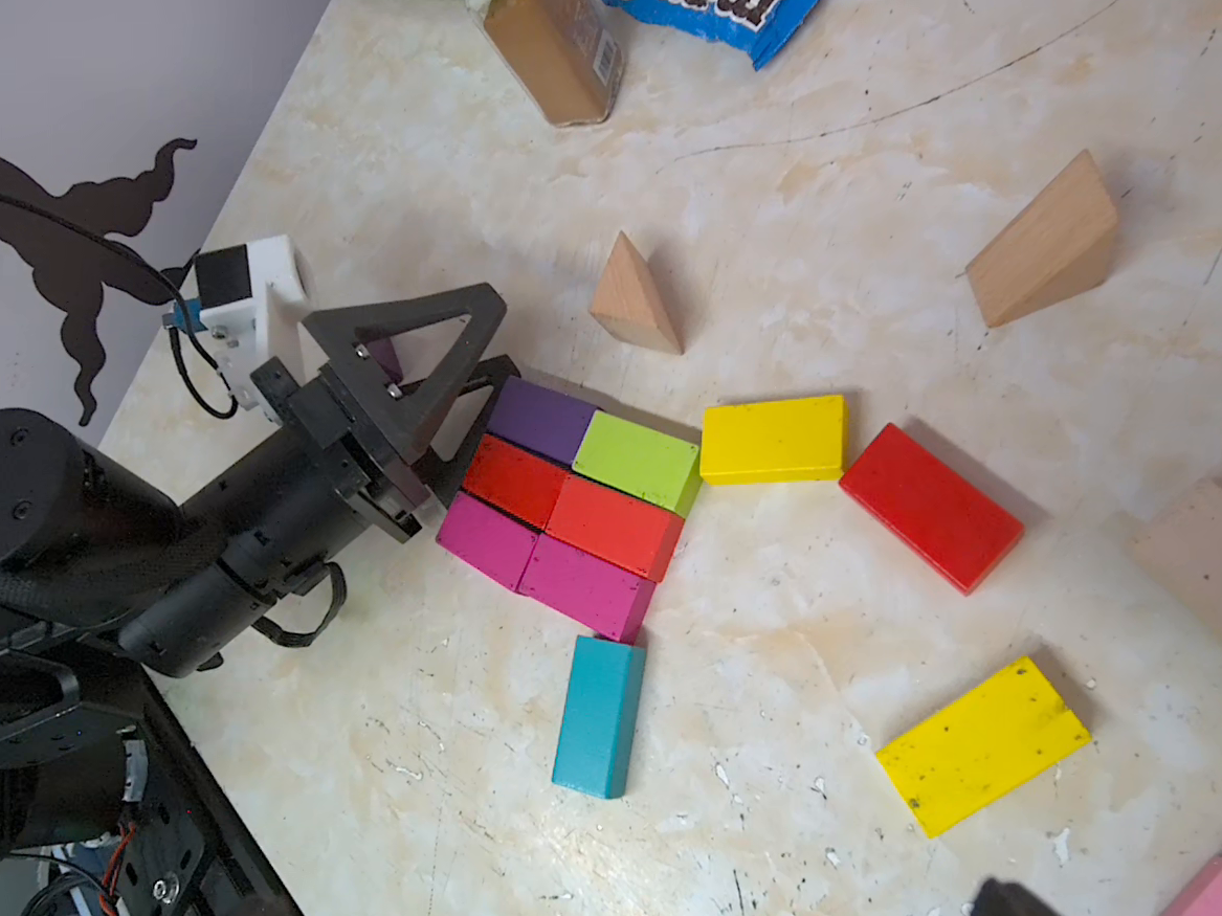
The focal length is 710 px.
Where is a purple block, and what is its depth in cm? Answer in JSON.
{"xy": [537, 418], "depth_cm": 35.8}
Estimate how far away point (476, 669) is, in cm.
35.8
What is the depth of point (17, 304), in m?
0.571
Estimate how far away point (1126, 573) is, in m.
0.243
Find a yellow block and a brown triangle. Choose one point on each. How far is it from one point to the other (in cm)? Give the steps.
Yellow block: pixel (1004, 732), depth ≈ 23.6 cm
Brown triangle: pixel (1046, 257), depth ≈ 25.5 cm
Difference in the image plane ≈ 15.7 cm
Depth difference = 25.5 − 23.6 = 1.9 cm
Distance = √(difference in the image plane² + depth difference²) = √(15.7² + 1.9²) = 15.8 cm
